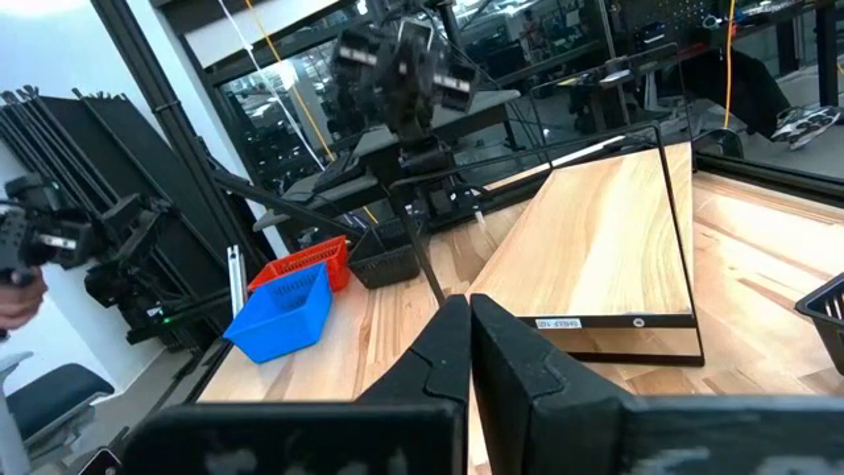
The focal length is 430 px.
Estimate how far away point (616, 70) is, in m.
2.457
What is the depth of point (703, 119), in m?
3.112
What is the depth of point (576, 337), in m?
0.349
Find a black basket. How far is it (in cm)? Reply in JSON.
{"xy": [819, 305], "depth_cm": 23.6}
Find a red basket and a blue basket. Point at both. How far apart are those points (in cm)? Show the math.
Red basket: at (330, 252), depth: about 72.8 cm
Blue basket: at (277, 325), depth: about 52.4 cm
Difference in the image plane: about 8.4 cm
Depth difference = 72.8 - 52.4 = 20.4 cm
Straight-line distance = sqrt(difference in the image plane^2 + depth difference^2) = sqrt(8.4^2 + 20.4^2) = 22.1 cm
